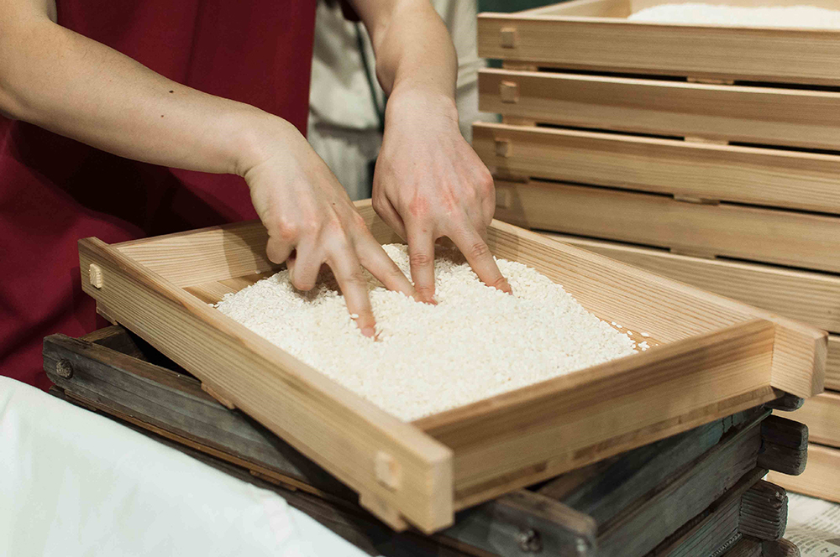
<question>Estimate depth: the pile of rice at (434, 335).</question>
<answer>roughly 930 millimetres</answer>
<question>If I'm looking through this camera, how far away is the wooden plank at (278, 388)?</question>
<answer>roughly 832 millimetres</answer>
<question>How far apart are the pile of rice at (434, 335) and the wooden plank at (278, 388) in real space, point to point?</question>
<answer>roughly 144 millimetres</answer>
